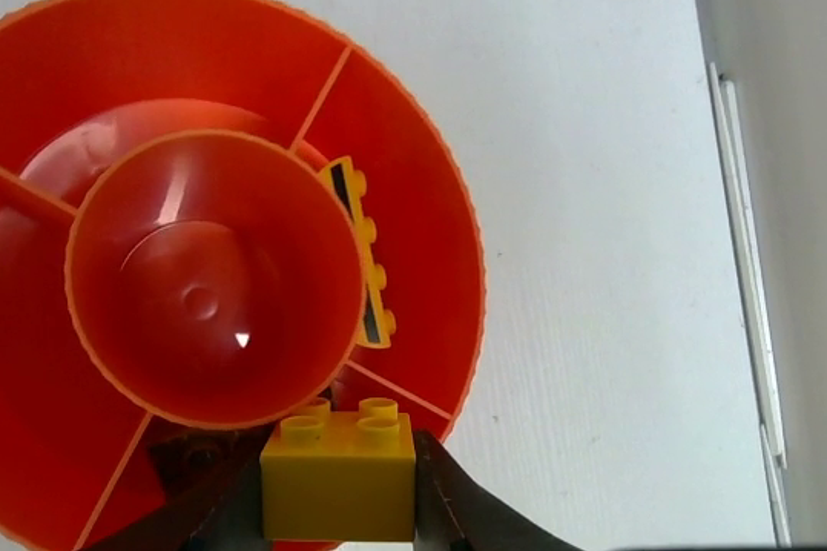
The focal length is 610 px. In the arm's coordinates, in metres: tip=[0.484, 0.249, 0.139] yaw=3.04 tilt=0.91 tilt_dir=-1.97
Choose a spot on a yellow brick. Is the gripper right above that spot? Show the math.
Yellow brick: at (339, 470)
Where the gripper would land: (344, 446)
Gap right in the image ≈ -0.010 m
Gap up in the image ≈ -0.001 m
Image right, in the arm's axes = (cos(yaw), sin(yaw)) = (cos(3.04), sin(3.04)) = (-0.995, 0.101)
Image up, in the arm's axes = (-sin(yaw), cos(yaw)) = (-0.101, -0.995)
Move = gap right * image right + gap up * image up = -0.010 * (-0.995, 0.101) + (-0.001) * (-0.101, -0.995) = (0.010, 0.000) m
Goal = tip + move = (0.484, 0.249) + (0.010, 0.000) = (0.494, 0.249) m
Distance to move = sqrt(0.010^2 + 0.000^2) = 0.010 m
Lined up (within 0.02 m)? 0.010 < 0.02, so yes
